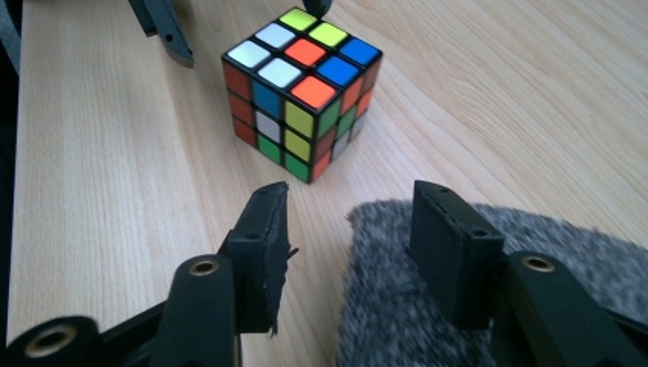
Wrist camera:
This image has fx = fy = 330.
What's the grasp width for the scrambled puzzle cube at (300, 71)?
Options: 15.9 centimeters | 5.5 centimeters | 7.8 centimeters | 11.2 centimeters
7.8 centimeters

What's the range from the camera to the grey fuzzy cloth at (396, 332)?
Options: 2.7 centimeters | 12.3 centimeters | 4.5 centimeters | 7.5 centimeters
12.3 centimeters

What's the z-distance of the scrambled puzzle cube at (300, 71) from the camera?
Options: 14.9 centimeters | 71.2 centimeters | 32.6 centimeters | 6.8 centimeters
14.9 centimeters

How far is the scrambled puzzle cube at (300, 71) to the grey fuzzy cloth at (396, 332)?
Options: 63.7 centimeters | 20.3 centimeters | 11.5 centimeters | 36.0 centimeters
11.5 centimeters

